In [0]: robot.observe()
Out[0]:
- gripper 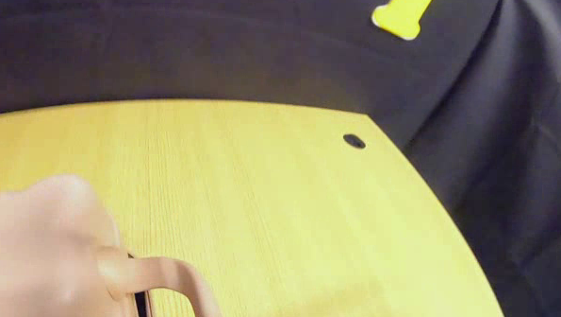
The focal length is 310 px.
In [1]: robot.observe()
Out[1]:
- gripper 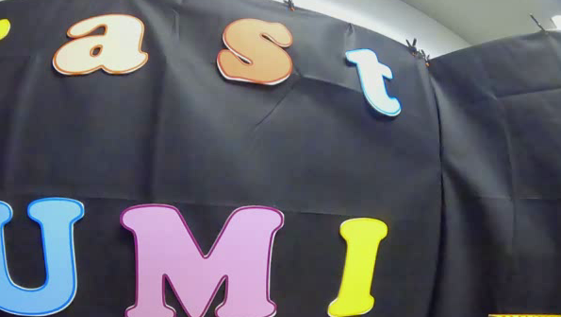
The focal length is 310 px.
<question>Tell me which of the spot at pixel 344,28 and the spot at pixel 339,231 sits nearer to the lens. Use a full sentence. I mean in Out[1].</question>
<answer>For the spot at pixel 344,28 versus the spot at pixel 339,231, closer to the camera is the spot at pixel 339,231.</answer>
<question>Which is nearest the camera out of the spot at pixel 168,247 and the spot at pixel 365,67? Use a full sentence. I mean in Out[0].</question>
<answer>Of the spot at pixel 168,247 and the spot at pixel 365,67, the camera is closer to the spot at pixel 168,247.</answer>
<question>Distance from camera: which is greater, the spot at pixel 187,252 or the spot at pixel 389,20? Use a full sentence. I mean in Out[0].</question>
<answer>Between the spot at pixel 389,20 and the spot at pixel 187,252, the one that lies farther from the camera is the spot at pixel 389,20.</answer>
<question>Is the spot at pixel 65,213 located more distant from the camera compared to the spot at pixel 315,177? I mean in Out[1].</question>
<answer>No.</answer>
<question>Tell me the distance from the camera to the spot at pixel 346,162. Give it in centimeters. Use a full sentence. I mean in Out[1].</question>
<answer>In camera coordinates, the spot at pixel 346,162 has a depth of 72.6 cm.</answer>
